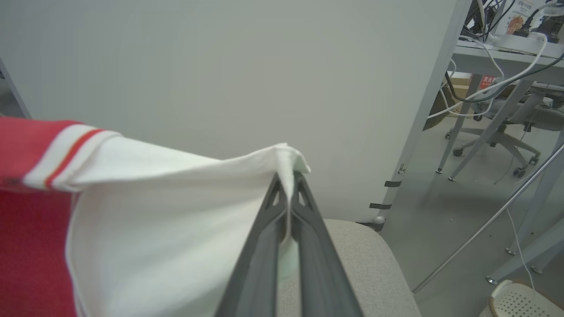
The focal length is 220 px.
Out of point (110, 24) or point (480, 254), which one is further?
point (480, 254)

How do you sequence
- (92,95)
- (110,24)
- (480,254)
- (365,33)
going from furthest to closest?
(480,254)
(92,95)
(110,24)
(365,33)

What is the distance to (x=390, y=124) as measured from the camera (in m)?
0.549

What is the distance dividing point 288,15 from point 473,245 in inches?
46.79

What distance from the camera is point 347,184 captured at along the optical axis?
2.165 ft

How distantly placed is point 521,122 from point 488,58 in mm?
1390

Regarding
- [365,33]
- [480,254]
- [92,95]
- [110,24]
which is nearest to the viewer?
[365,33]

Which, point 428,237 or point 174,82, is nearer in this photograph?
point 174,82

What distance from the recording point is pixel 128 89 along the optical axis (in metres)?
0.580

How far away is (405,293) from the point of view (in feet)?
1.317

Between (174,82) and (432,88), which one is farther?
(174,82)

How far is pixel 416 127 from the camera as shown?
1.796ft

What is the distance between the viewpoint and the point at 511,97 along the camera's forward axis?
3.550 ft

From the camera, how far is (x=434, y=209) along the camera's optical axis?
1134mm

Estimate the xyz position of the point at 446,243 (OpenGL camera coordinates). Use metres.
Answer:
(0.740, -0.384, -0.948)

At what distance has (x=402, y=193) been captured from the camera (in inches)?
48.91

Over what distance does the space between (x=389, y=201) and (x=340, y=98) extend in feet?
1.239

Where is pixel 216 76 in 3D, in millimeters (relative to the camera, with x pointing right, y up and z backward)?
(-162, 202, -537)

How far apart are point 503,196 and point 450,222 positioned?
0.509m

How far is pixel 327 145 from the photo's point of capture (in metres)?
0.599

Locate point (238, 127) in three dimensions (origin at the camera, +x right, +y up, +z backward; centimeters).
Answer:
(-12.0, 8.4, -60.2)

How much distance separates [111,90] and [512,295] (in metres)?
1.306

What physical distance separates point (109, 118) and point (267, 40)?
52.7 centimetres
